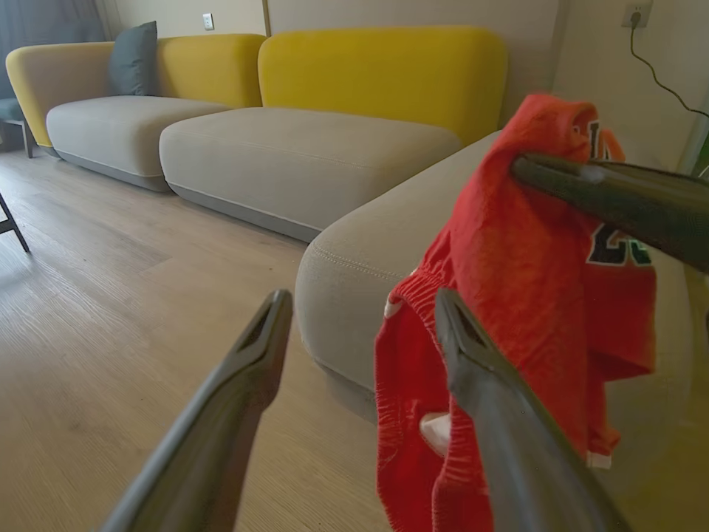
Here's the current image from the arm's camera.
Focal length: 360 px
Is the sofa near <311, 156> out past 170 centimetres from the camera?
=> nope
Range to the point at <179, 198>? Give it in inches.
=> The estimated depth of the point at <179, 198> from the camera is 65.7 inches.
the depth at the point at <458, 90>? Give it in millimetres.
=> Looking through the camera, the point at <458, 90> is about 1197 millimetres away.
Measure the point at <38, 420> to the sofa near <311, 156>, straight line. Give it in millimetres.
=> The distance of the point at <38, 420> from the sofa near <311, 156> is about 859 millimetres.
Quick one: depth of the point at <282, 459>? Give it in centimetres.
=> The point at <282, 459> lies at roughly 64.4 centimetres from the camera.
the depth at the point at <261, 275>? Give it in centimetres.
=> Looking through the camera, the point at <261, 275> is about 112.1 centimetres away.
